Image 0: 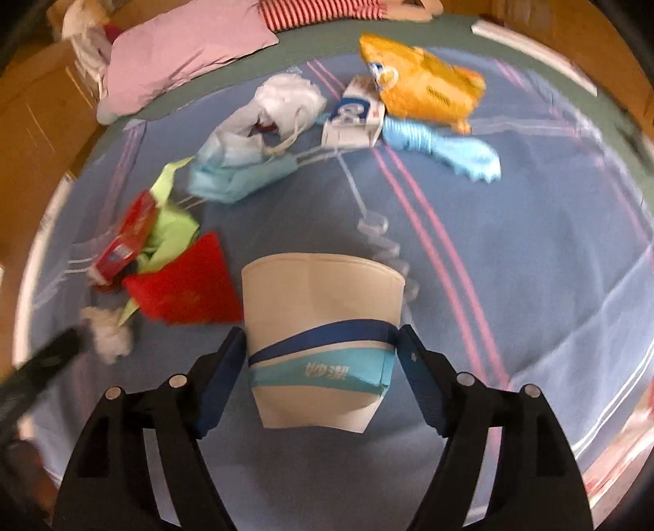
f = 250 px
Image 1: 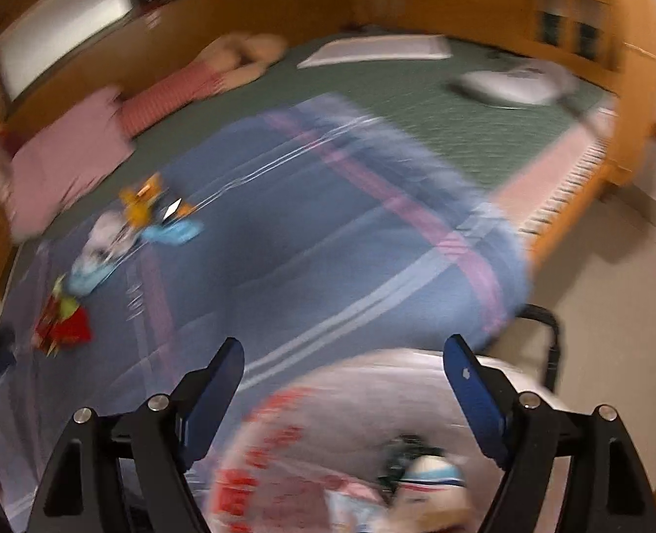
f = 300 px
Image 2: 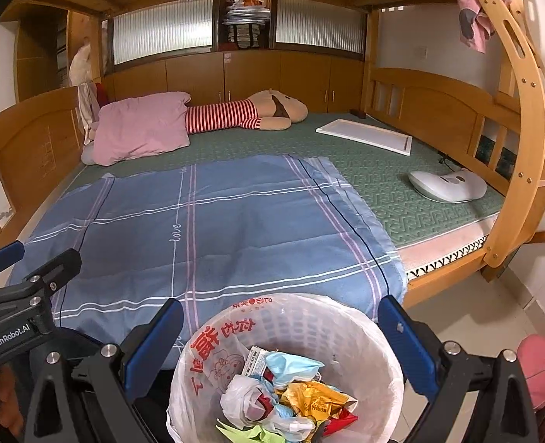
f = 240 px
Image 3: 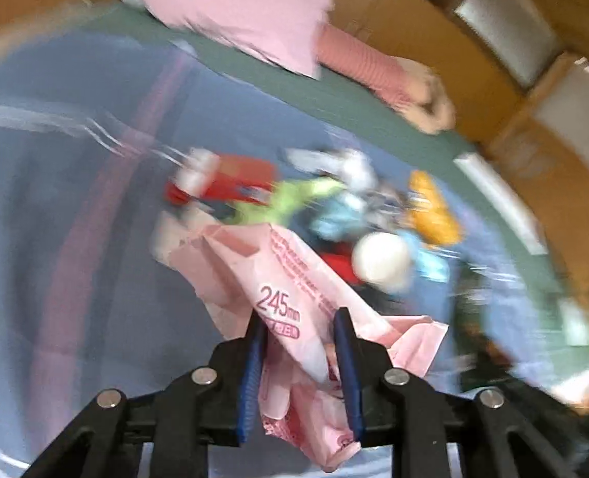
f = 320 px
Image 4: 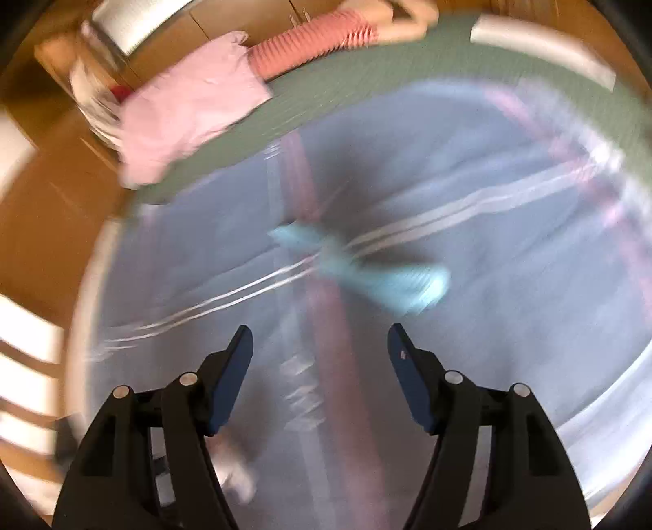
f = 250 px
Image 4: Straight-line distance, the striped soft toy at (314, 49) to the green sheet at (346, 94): thirty-nine centimetres.
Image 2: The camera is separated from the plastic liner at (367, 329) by twenty-seven centimetres.
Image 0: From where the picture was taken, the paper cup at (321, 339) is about nine centimetres away.
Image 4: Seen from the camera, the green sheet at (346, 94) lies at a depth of forty centimetres.
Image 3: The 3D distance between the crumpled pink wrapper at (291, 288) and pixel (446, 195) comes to sixty-nine centimetres.
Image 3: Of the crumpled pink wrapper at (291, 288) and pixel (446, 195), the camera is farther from pixel (446, 195).
